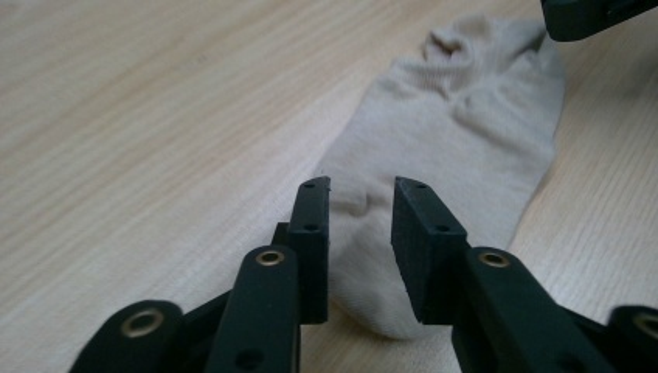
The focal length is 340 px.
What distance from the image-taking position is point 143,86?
166 mm

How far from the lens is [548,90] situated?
16.2 cm

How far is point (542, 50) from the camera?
174 millimetres

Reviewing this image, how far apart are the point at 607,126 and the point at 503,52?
0.201 ft

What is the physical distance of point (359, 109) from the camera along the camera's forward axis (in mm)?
160

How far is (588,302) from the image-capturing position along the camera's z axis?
12.1cm

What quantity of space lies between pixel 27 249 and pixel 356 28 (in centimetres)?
18.3

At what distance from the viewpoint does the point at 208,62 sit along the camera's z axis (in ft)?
0.573

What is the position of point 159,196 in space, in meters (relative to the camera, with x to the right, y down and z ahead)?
(-0.069, 0.004, 0.137)

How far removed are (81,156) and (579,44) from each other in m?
0.263

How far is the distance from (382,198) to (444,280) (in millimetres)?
64

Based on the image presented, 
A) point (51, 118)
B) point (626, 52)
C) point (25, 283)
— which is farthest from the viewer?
point (626, 52)

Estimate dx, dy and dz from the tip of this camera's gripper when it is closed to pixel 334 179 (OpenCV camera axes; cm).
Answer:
(-0.7, -1.1, 2.7)

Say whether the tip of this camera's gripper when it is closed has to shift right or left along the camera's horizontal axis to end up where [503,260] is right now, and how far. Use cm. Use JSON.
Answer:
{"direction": "right", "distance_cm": 2.6}

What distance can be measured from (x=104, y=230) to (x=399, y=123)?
131mm

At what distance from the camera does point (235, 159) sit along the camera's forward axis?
146 mm

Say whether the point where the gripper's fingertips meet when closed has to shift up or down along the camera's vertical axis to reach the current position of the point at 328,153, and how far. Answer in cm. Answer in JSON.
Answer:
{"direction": "up", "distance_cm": 2.2}

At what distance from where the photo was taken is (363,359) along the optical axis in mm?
110

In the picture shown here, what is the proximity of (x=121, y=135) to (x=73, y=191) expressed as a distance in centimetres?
3.1

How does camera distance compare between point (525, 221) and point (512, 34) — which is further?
point (512, 34)

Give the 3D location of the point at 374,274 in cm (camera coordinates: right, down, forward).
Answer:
(1.6, 3.0, 11.5)

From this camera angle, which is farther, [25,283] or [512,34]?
[512,34]

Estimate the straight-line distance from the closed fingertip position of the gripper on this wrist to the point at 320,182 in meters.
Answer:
0.022

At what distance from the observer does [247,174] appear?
143 millimetres

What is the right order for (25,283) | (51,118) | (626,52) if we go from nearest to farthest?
(25,283)
(51,118)
(626,52)

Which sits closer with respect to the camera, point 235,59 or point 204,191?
point 204,191

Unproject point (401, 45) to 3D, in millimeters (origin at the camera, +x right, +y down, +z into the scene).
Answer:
(40, -78, 185)
